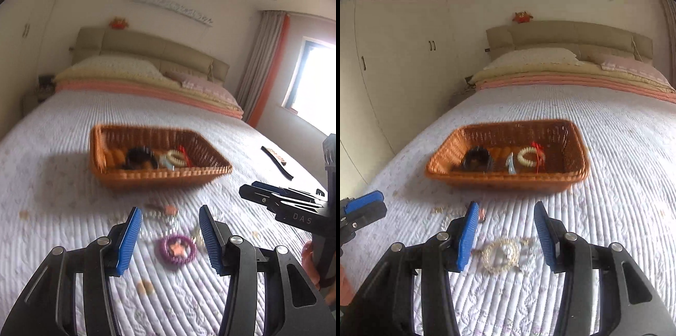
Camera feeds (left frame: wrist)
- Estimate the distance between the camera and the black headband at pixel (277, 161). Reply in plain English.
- About 69.7 centimeters from the camera.
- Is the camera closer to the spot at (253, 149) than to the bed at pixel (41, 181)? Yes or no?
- No.
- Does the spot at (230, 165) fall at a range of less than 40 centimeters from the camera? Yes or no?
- Yes.
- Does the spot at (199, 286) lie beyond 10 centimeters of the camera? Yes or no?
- Yes.
